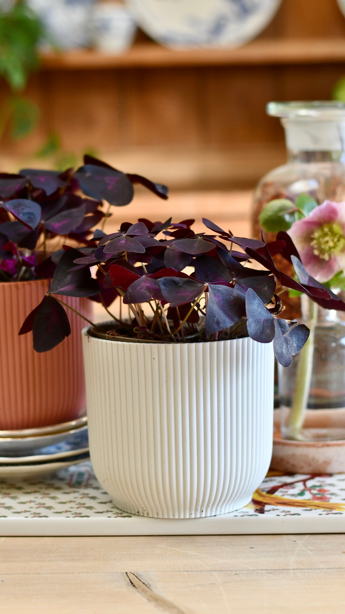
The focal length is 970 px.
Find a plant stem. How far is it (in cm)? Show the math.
Pixel: (303, 377)
Edges: (294, 437), (313, 301)
Span in pixels = sqrt((313 - 294)**2 + (437 - 301)**2) = 137 px
Physical span ~ 12.1 cm
Distance from the camera = focal length * physical span / span in pixels = 970 * 12.1 / 137 = 85.7 cm
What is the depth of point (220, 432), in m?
0.71
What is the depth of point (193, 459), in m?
0.71
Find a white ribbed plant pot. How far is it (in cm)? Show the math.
Pixel: (179, 422)
Edges: (88, 404), (270, 442)
Span in pixels = sqrt((270 - 88)**2 + (442 - 404)**2) = 186 px
Physical span ~ 13.8 cm
Distance from the camera = focal length * physical span / span in pixels = 970 * 13.8 / 186 = 72.0 cm
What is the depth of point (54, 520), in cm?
74.3
